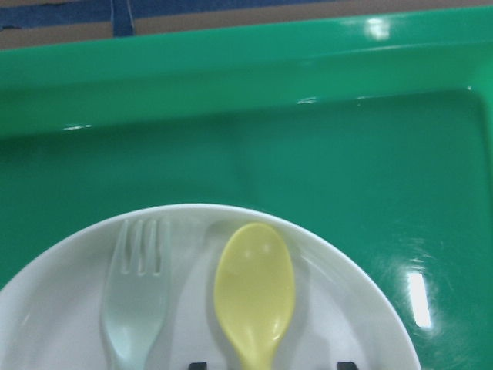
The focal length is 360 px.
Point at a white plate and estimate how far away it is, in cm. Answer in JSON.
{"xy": [70, 309], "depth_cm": 15.5}
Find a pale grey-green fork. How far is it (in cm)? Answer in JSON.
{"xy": [137, 301], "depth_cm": 15.4}
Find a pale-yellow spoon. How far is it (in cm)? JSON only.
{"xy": [254, 289], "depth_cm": 15.2}
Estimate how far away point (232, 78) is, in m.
0.145
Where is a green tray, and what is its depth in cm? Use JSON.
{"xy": [308, 154], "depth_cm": 16.2}
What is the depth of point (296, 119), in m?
0.161
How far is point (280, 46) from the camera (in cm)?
13.0
